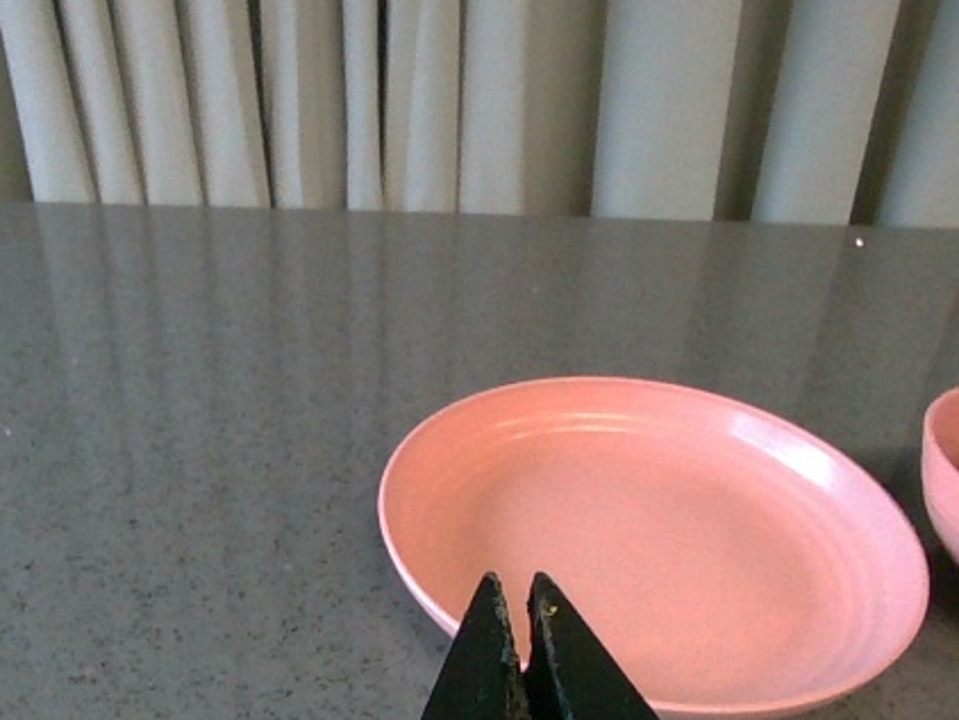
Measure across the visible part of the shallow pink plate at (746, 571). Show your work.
Physical span ≈ 19.0 cm
Edges: (405, 439), (905, 645)
Apparent span = √((905 − 405)² + (645 − 439)²) = 541 px
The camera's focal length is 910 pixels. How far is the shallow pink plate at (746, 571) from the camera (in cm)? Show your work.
Distance = focal length × physical span / apparent span = 910 × 19.0 / 541 = 32.0 cm
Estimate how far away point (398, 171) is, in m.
0.714
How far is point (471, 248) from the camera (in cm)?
66.7
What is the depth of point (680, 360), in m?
0.513
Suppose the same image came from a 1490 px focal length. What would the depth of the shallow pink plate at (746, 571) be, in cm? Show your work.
Distance = focal length × physical span / apparent span = 1490 × 19.0 / 541 = 52.3 cm
